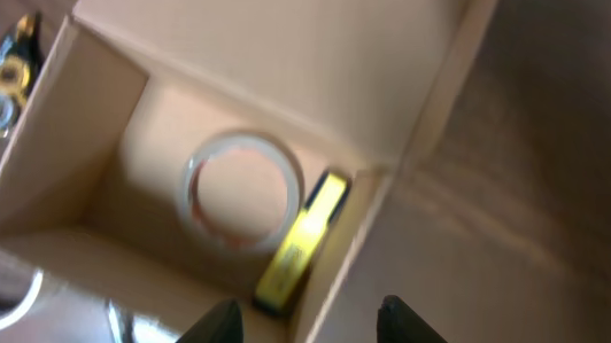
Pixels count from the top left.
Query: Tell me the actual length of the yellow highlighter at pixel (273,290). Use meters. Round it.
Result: roughly 0.12 meters
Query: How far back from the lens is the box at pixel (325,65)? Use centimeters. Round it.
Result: roughly 20 centimeters
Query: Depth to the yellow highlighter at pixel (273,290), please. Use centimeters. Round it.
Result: roughly 29 centimeters
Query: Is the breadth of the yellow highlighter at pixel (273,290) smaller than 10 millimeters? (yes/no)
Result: no
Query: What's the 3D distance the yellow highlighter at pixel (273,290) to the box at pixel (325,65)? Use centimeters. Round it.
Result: roughly 18 centimeters
